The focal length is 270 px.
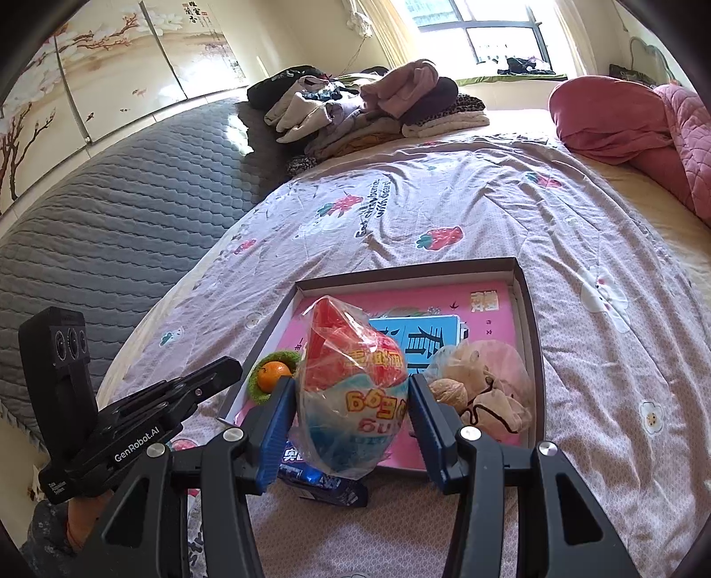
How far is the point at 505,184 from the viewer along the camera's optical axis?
0.417 metres

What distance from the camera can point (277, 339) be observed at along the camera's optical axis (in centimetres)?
35.0

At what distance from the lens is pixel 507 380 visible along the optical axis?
170 mm

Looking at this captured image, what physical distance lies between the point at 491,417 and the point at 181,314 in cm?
59.8

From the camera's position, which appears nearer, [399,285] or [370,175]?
[399,285]

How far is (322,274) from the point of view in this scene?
43.6 cm

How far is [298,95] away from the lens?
94.5 cm

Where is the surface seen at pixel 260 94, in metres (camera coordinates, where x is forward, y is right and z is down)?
(1.016, -0.478, -1.119)

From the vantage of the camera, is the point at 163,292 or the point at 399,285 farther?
the point at 163,292

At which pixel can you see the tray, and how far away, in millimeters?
(528, 313), 216 millimeters

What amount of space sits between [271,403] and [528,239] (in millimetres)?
371

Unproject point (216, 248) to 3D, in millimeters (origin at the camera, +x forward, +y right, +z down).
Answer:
(774, -432, -200)

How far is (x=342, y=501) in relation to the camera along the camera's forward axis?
0.161m

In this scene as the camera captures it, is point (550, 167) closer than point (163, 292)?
Yes

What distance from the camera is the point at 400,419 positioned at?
0.103 meters

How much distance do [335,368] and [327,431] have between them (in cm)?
2.4

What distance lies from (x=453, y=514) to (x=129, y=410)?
0.799ft

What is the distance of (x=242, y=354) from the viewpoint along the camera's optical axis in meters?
0.357

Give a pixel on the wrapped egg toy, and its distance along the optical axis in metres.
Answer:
(356, 400), 0.094 metres
